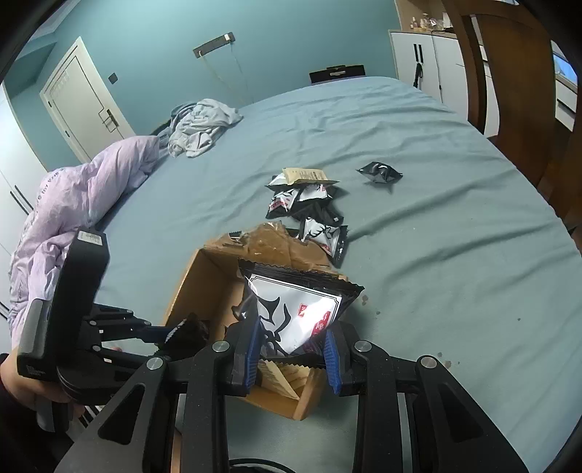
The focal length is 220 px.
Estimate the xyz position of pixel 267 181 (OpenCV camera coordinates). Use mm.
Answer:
(-46, -127, 422)

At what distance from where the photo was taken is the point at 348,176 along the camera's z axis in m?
0.366

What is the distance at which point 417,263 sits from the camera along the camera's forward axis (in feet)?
0.790

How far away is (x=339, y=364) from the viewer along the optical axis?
0.071 m

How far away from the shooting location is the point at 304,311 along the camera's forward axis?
10.0 centimetres

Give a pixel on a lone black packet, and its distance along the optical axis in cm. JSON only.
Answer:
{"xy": [380, 172], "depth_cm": 32.3}

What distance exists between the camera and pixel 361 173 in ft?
1.184

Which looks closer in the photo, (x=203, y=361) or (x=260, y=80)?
(x=203, y=361)

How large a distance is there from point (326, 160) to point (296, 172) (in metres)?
0.076

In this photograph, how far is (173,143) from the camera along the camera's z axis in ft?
2.433

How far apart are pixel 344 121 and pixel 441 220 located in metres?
0.378

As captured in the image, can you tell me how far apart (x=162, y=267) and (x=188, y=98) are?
1797mm

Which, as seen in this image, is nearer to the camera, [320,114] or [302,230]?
[302,230]

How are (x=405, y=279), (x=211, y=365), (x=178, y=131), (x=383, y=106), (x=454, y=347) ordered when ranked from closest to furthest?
(x=211, y=365), (x=454, y=347), (x=405, y=279), (x=383, y=106), (x=178, y=131)

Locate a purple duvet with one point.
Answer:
[73,197]

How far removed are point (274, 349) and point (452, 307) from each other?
212 mm

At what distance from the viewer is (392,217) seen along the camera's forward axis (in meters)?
0.288

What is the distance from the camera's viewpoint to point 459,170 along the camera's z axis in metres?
0.299

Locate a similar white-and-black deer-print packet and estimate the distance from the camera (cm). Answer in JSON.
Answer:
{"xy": [298, 309], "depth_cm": 10.1}

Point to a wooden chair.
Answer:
(509, 73)

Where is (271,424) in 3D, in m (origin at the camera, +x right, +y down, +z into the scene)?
(-0.020, 0.191, 0.186)
